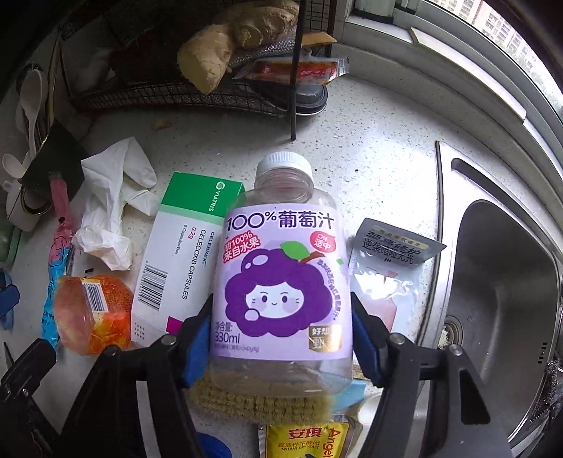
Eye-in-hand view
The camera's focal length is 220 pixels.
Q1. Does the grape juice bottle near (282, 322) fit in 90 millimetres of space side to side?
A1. Yep.

